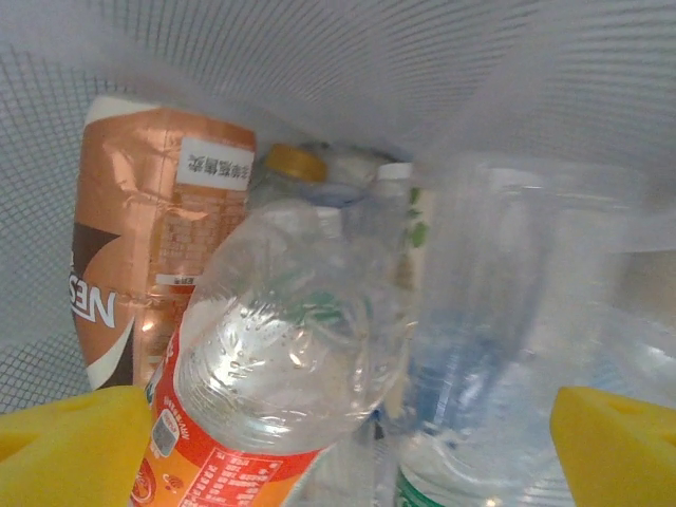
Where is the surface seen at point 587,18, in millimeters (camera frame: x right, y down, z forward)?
(51, -49, 86)

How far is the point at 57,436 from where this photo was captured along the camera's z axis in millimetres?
68

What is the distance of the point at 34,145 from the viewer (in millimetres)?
142

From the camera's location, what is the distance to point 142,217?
5.02 inches

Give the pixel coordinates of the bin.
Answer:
[317,63]

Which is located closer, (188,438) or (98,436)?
(98,436)

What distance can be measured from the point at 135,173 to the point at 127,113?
0.018 m

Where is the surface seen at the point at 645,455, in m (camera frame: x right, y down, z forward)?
(0.048, 0.032, 0.064)

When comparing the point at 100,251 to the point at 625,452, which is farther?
the point at 100,251

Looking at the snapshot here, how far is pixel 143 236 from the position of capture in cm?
12.8

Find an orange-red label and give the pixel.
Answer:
(235, 474)

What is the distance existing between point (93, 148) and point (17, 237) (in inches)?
2.25

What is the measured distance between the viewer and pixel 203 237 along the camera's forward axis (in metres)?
0.137

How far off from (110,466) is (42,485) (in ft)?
0.058

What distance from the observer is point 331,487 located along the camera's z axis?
0.233 metres

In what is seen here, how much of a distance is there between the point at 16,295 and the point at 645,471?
0.199 meters

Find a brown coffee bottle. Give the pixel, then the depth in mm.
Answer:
(137,243), 129 mm

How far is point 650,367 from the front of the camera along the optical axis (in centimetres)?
25.2

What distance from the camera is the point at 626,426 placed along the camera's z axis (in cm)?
7.0

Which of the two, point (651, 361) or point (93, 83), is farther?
point (651, 361)
